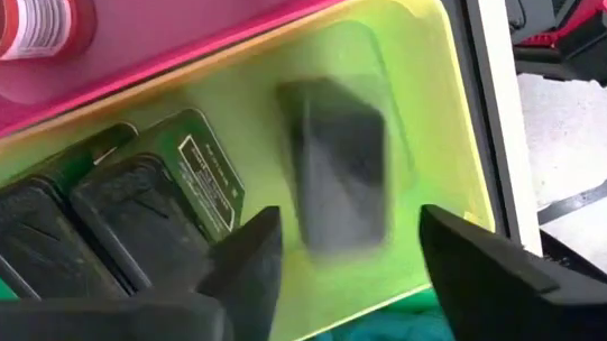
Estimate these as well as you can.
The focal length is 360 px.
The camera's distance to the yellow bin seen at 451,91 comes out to 14.4 centimetres.
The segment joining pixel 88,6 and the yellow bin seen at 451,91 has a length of 16.1 centimetres.
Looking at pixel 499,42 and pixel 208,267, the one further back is pixel 499,42.
